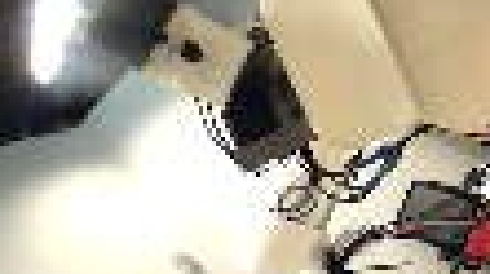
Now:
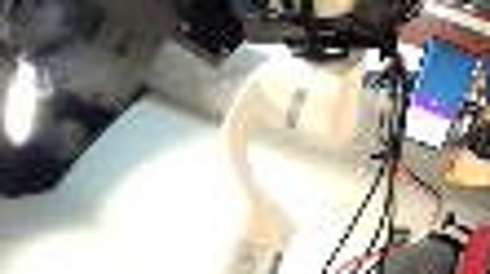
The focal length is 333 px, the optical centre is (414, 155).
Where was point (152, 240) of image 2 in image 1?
[176, 177]
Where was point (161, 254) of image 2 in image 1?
[184, 190]
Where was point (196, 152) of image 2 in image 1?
hidden
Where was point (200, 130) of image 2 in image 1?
hidden
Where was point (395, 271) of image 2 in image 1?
[413, 222]
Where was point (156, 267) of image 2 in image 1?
[180, 203]
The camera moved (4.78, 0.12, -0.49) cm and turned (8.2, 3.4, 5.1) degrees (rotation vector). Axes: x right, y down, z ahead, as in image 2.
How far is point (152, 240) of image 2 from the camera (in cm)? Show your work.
Same point in image 1: (176, 177)
Lens distortion: too large to triangulate
Estimated depth ≈ 170.6 cm
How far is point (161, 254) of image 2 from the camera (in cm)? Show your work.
Same point in image 1: (184, 190)
Lens distortion: too large to triangulate
Estimated depth ≈ 166.8 cm
